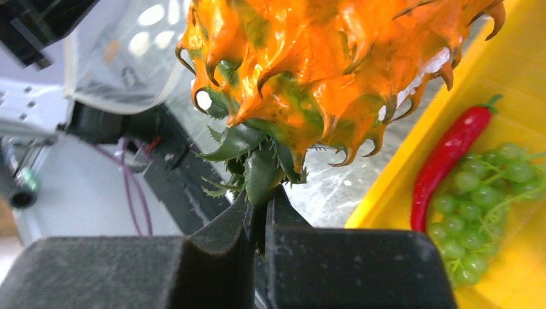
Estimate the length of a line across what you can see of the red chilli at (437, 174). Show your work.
Real size: about 12.9 cm
Endpoints: (410, 221), (477, 106)
Size in the image = sqrt((477 - 410)^2 + (221 - 106)^2) = 133 px
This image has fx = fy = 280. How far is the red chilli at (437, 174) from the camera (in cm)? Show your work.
Depth = focal length * real size / size in the image = 280 * 12.9 / 133 = 27.2 cm
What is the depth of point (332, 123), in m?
0.087
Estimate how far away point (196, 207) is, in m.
0.446
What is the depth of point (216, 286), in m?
0.049
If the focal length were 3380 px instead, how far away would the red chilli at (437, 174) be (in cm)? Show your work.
Depth = focal length * real size / size in the image = 3380 * 12.9 / 133 = 327.8 cm
